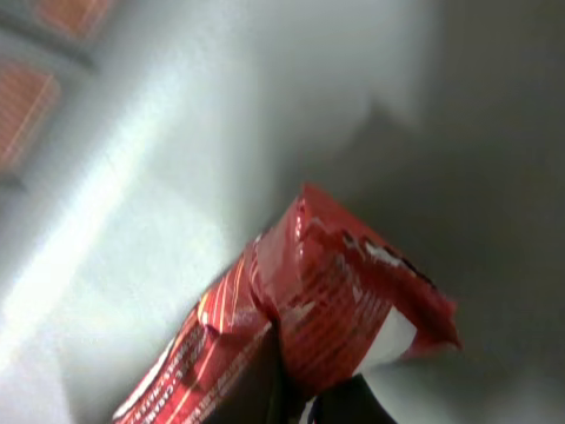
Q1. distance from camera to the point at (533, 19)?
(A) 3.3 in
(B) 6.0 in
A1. A

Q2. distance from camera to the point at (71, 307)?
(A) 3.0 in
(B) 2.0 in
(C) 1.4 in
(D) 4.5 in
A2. D

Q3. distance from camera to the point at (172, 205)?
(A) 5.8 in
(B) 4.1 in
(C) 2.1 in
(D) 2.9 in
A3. B

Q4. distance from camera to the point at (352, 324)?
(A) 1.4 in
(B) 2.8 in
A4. B

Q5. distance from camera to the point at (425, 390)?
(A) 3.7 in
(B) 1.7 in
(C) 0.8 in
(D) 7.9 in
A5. A

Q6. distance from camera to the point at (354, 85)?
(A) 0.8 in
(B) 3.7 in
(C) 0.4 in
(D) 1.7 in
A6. B

